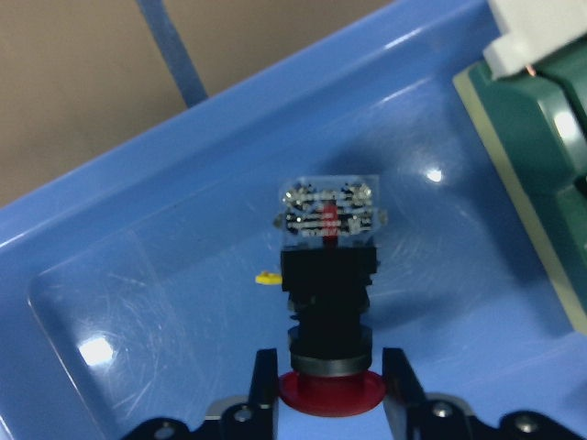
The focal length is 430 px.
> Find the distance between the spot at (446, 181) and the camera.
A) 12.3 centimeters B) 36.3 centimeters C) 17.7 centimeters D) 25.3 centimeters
C) 17.7 centimeters
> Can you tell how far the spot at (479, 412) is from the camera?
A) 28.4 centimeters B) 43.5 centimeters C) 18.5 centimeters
C) 18.5 centimeters
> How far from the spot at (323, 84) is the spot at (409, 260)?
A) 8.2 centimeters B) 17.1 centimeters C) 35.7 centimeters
A) 8.2 centimeters
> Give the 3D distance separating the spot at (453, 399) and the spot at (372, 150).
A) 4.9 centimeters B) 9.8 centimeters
B) 9.8 centimeters
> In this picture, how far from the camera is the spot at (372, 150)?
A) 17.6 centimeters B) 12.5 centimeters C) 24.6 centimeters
A) 17.6 centimeters
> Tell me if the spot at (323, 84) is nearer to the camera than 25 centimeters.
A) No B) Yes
B) Yes
